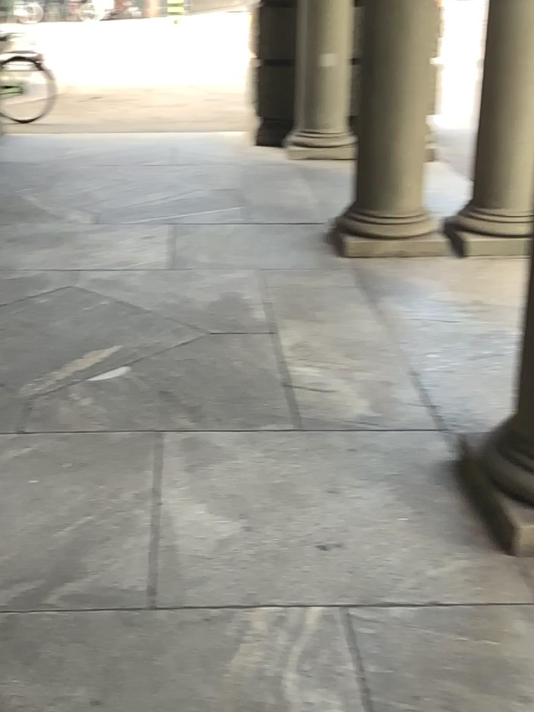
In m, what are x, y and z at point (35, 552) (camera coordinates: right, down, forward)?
(-0.64, 0.54, 2.81)

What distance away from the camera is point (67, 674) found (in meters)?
2.34

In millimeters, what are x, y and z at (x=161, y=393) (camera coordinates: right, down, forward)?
(-399, 140, 3803)

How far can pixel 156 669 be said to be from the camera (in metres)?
2.37

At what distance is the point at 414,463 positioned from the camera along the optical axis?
11.0 feet

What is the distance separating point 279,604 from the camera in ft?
8.63

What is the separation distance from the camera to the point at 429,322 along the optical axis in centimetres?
465

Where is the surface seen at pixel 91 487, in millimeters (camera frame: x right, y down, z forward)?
(-549, 407, 3149)

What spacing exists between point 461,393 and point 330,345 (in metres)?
0.64

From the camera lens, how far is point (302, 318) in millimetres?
4616

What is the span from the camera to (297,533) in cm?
294

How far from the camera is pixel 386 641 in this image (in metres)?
2.51

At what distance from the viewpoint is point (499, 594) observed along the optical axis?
106 inches
